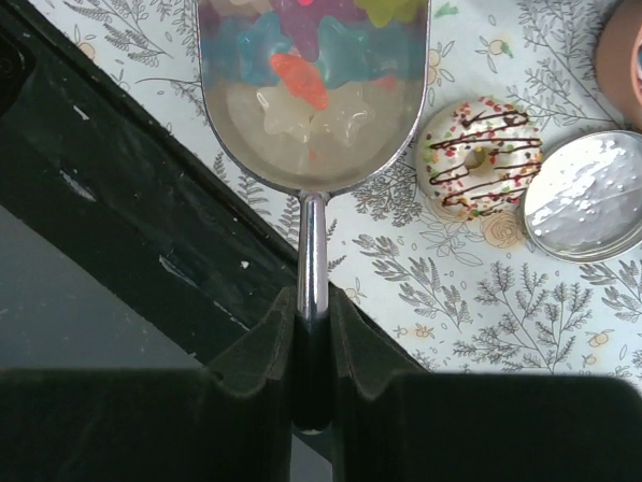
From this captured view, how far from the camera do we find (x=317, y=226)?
121mm

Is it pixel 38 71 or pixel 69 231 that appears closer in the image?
pixel 38 71

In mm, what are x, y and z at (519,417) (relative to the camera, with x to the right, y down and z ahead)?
(15, 13, 32)

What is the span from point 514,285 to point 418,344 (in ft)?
0.273

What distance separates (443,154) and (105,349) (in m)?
0.311

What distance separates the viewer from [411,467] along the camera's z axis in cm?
3.7

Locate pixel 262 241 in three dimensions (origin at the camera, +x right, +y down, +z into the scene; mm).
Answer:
(-42, 0, 305)

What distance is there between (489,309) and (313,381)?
0.238m

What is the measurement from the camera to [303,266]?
11.8 cm

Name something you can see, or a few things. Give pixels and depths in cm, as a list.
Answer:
- metal scoop (310,169): 13.1 cm

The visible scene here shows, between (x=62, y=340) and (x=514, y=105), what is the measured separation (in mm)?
384

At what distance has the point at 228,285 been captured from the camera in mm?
321

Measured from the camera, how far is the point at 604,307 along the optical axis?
30.2 centimetres

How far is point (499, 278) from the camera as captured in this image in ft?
0.983

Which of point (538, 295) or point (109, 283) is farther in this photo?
point (109, 283)

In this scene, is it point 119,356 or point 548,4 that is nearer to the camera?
point 548,4

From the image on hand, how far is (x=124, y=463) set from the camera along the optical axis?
0.096 ft

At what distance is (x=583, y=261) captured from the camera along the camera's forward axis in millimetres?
287
